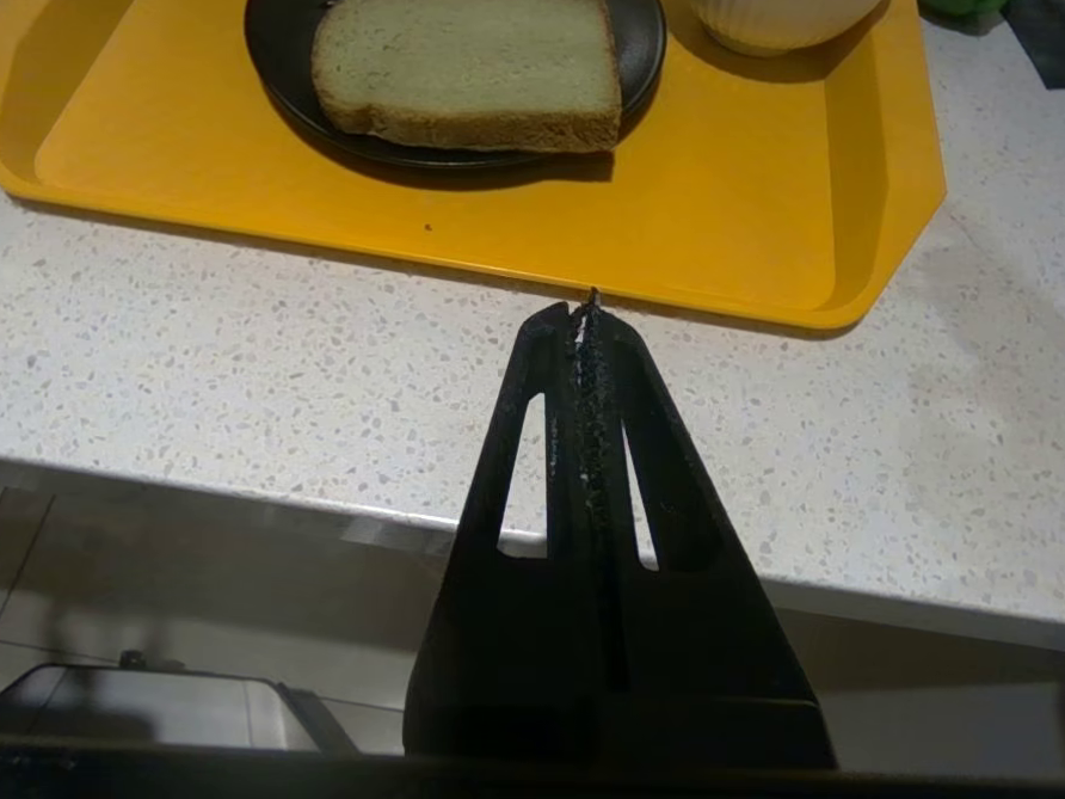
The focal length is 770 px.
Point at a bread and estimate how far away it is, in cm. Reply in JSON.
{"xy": [457, 66], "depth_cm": 32.4}
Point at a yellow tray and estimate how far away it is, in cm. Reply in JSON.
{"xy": [750, 215], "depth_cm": 34.1}
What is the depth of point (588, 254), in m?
0.326
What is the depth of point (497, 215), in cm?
33.2
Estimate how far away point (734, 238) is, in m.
0.334
